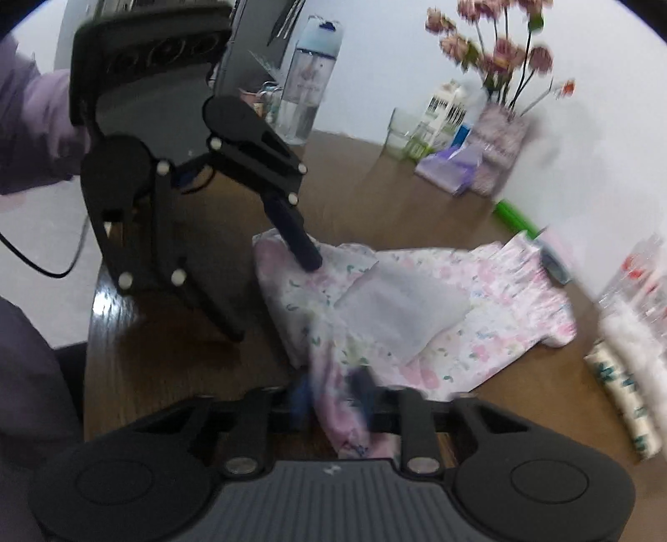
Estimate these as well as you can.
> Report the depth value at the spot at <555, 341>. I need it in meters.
0.274 meters
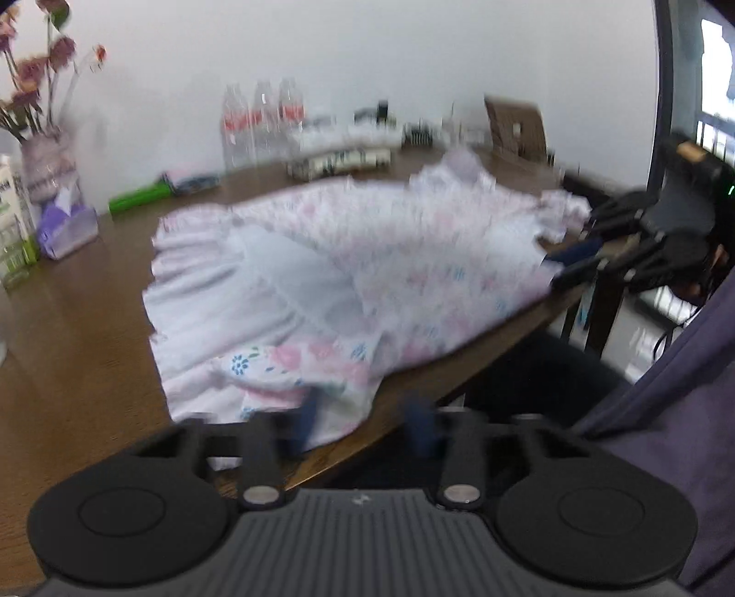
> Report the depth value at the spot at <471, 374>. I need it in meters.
0.208 meters
